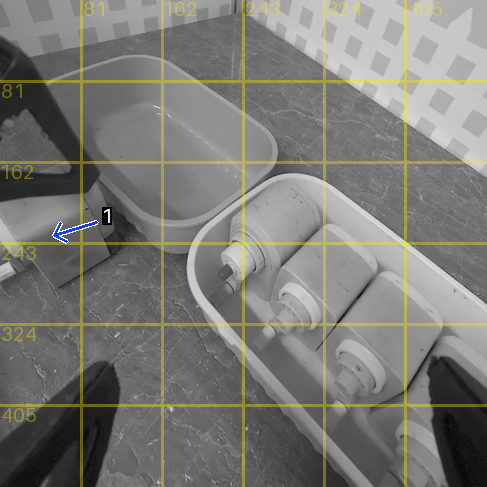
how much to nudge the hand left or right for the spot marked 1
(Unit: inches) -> 6.3 inches left
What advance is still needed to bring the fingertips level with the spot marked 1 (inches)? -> 5.3 inches
